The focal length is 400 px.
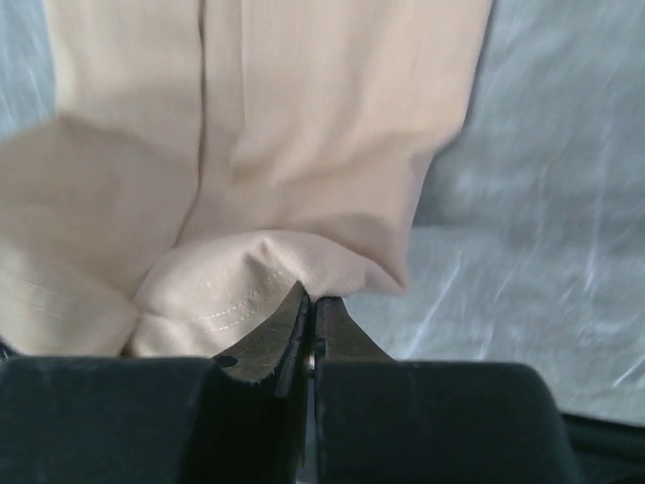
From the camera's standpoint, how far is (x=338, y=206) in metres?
0.196

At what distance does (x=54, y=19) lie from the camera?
0.719 feet

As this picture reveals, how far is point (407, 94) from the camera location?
176 mm

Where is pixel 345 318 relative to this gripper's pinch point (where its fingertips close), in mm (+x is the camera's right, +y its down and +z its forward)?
(9, 2, -46)

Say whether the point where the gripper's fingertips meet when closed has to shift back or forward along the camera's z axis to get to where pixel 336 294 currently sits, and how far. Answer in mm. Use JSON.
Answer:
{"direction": "back", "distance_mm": 22}

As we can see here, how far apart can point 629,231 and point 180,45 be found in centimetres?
23.2

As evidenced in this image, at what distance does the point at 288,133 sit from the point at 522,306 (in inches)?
5.89

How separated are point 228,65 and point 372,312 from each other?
0.156 meters

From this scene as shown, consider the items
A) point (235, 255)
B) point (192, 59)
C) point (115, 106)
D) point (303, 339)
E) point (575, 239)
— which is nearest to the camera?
point (303, 339)

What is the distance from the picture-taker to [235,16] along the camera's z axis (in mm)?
189

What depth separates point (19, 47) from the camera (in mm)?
239

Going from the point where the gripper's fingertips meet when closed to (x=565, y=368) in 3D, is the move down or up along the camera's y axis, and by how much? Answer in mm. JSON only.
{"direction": "down", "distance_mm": 50}

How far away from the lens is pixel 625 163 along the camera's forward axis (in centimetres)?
16.4

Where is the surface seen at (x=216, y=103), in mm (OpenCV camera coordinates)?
(-61, -73, 211)

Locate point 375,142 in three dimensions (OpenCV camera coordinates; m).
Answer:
(0.021, -0.046, 0.189)

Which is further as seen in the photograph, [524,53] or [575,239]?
[575,239]

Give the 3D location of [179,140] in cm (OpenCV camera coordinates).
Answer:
(-8.6, -5.7, 22.7)

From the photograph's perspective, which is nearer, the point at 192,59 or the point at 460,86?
the point at 460,86

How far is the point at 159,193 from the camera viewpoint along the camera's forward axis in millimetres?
233

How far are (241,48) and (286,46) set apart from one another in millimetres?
25

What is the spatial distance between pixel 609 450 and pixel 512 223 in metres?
0.146

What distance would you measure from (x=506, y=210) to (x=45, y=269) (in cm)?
21.0

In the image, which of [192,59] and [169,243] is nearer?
[192,59]

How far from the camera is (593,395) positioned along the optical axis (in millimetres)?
211

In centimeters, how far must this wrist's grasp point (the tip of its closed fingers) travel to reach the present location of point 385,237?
4.9

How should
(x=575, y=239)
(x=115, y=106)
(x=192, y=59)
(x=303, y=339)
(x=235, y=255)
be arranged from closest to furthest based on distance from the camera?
(x=303, y=339)
(x=235, y=255)
(x=575, y=239)
(x=192, y=59)
(x=115, y=106)

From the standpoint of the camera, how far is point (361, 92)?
0.183 meters
